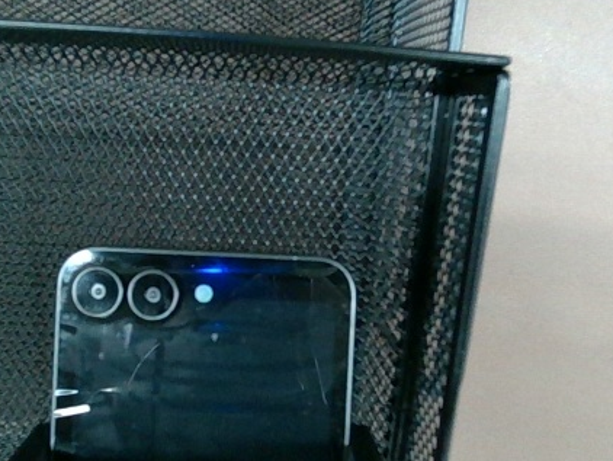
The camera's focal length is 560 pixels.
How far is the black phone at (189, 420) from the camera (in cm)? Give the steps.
Physical span ≈ 7.4 cm
Opposite edges: (53, 414), (349, 427)
Span in the image = √((349 - 53)² + (427 - 414)²) = 296 px
Depth = focal length · physical span / span in the image = 560 · 7.4 / 296 = 14.0 cm
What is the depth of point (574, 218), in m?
0.284
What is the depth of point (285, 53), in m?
0.128
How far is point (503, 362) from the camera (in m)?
0.303
